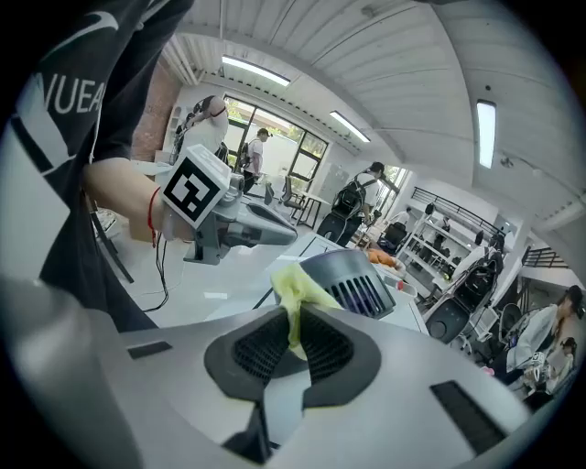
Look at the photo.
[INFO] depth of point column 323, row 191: 4.29 metres
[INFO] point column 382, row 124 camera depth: 2.15 metres
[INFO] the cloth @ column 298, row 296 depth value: 0.10 metres
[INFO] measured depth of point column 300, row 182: 4.70 metres
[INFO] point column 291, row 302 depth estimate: 0.10 metres
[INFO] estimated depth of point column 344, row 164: 4.48 metres
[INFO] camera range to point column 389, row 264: 2.39 metres
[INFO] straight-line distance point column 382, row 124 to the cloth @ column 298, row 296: 3.65 metres
